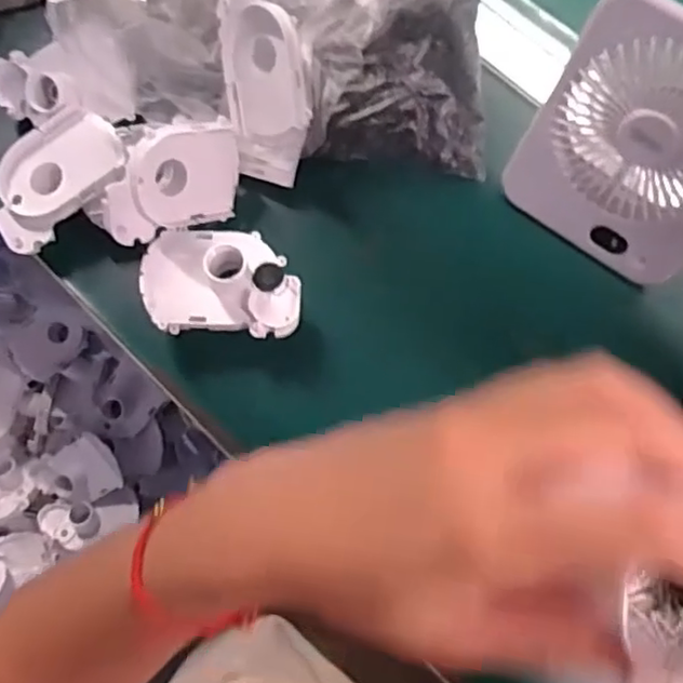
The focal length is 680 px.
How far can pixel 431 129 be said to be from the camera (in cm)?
48.1

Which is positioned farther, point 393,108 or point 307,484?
point 393,108

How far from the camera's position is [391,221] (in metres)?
0.49

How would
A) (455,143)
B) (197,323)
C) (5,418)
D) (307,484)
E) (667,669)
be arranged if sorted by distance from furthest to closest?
(5,418) > (455,143) > (197,323) > (307,484) > (667,669)

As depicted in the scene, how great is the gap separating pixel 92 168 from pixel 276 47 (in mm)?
150

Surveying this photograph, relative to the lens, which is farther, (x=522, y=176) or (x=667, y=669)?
(x=522, y=176)

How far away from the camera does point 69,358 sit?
29.21 inches

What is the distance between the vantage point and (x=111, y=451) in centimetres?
73.1

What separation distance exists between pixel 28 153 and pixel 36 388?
0.33 meters

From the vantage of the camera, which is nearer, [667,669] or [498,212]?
[667,669]

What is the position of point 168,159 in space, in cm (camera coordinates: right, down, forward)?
(-11.3, -11.9, 44.1)

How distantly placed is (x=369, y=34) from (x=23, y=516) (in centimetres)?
61.2

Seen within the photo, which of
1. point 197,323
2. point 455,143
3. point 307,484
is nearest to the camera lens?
point 307,484

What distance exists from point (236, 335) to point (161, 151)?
5.02 inches

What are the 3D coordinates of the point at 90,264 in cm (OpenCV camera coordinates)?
(-17.4, -5.3, 46.8)

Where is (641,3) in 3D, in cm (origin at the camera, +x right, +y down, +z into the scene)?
(15.9, -17.9, 35.9)

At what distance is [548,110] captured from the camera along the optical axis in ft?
1.42

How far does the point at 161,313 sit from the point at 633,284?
0.33 m

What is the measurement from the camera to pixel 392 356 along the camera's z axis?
487 millimetres

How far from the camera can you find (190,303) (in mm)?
439

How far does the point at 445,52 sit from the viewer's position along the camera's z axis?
1.548 feet

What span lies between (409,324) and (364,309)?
0.04 meters

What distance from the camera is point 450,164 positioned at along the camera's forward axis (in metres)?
0.49
